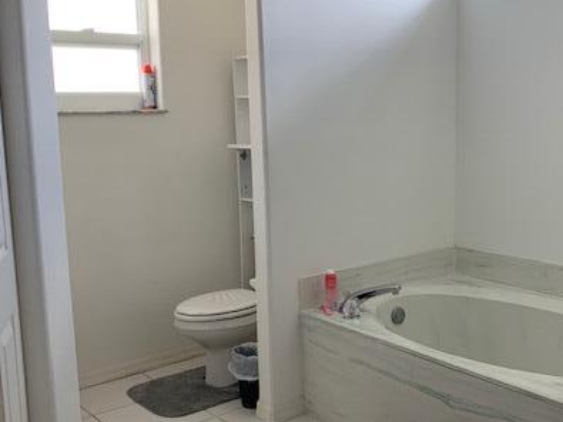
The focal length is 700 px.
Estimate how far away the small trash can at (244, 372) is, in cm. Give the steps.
Endpoints: (243, 343), (245, 408)
Actual size: about 28.8 cm
Size in the image = sqrt((245 - 243)^2 + (408 - 343)^2) = 65 px
Distance = focal length * actual size / size in the image = 700 * 28.8 / 65 = 310.2 cm
